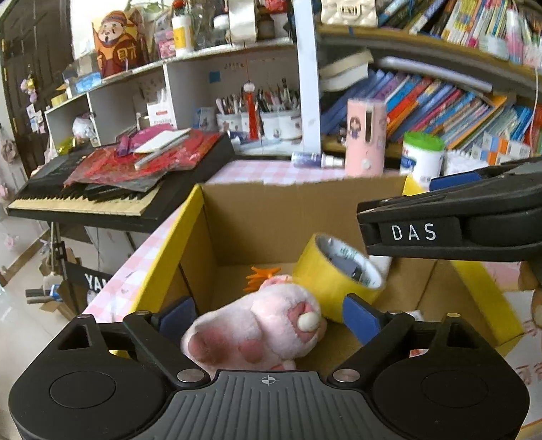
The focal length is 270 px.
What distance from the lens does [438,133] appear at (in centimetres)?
56.9

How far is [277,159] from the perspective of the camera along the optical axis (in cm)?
69.7

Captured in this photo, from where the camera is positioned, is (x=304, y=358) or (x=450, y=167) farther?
(x=450, y=167)

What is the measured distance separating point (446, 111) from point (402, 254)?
0.627m

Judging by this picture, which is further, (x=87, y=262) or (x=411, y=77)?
(x=87, y=262)

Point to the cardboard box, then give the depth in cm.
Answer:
[280,216], 29.6 cm

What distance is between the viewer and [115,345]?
79mm

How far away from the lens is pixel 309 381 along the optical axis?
0.056 metres

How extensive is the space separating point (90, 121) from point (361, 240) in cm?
119.8

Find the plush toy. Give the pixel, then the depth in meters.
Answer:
(255, 330), 0.152 meters

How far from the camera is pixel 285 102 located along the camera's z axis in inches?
29.75

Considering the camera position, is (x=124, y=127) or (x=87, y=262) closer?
(x=124, y=127)

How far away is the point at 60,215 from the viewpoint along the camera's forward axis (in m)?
0.550

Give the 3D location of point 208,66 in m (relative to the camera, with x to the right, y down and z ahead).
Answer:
(-0.226, -0.561, 0.834)

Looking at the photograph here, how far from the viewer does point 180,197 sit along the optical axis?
1.650 ft

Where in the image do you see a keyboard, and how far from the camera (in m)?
[91,198], 0.515 m

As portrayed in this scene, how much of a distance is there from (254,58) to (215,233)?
0.742 metres

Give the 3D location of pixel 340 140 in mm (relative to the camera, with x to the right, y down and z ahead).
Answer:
(168, -194, 610)

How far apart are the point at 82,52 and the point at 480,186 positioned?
5.092 ft

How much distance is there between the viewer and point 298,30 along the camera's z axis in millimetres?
461
